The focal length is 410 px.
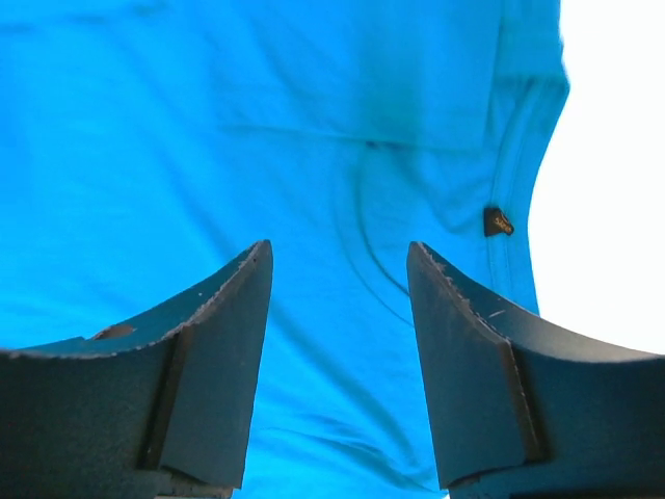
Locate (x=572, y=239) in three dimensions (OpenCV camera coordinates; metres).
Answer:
(0.137, -0.007, 0.236)

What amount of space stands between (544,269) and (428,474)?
17.3 cm

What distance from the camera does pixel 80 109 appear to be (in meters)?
0.296

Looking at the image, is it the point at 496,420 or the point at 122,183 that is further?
the point at 122,183

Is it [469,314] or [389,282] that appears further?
[389,282]

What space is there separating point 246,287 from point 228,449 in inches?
1.66

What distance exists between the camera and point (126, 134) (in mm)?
292

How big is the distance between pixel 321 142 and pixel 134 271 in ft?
0.581

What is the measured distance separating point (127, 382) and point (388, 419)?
0.863ft

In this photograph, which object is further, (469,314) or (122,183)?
(122,183)

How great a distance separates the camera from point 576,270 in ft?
0.782

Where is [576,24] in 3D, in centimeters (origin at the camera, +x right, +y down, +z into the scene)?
(13.1, -12.5, 22.0)

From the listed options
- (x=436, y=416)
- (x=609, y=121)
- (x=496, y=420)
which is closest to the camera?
(x=496, y=420)

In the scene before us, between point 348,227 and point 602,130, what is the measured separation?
157 mm

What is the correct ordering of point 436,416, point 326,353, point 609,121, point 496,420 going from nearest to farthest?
point 496,420 < point 436,416 < point 609,121 < point 326,353

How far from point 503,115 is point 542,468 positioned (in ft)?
0.710

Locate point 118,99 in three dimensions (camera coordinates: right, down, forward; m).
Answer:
(-0.157, -0.109, 0.288)

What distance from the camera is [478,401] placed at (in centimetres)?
8.2

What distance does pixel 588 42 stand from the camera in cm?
22.0

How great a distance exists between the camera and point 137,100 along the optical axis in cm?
28.6

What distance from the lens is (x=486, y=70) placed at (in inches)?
9.16

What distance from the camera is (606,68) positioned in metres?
0.221

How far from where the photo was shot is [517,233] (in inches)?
9.31
